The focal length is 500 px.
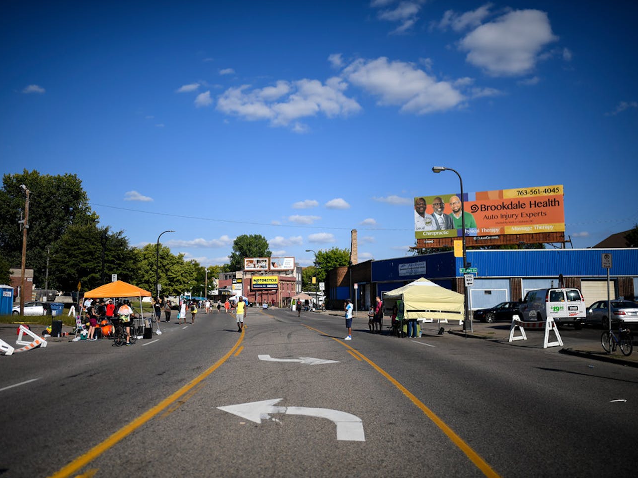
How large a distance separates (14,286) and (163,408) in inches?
3015

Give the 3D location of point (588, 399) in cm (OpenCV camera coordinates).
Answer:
(477, 285, 906)

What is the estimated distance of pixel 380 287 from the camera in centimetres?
6312

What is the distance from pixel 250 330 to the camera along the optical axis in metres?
28.9

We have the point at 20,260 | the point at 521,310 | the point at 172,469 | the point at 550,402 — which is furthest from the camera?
the point at 20,260

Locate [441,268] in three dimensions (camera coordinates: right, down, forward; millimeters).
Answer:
(12571, 2995, 51998)

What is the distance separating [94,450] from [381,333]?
2279 cm

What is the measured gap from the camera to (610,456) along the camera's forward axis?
5.61 metres

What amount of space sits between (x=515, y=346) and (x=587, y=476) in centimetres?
1627

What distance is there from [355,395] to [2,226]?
86295 mm

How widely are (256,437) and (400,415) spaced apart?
2358 mm

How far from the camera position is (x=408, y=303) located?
25.4 m

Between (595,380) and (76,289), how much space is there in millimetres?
61568

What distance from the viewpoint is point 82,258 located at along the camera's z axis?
58.7 meters

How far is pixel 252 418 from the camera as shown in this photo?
697 centimetres

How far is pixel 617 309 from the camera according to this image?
2652 cm

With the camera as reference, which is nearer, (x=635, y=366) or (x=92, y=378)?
(x=92, y=378)

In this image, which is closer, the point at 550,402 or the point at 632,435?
the point at 632,435

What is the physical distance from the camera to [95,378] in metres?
10.7

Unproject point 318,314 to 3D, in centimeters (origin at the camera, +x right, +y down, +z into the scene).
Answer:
(-11, 996, 6646)

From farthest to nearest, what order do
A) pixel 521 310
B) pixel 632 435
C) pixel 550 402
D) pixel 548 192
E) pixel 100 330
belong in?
pixel 548 192
pixel 521 310
pixel 100 330
pixel 550 402
pixel 632 435

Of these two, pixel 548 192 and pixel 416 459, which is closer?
pixel 416 459

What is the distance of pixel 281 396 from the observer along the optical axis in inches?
338
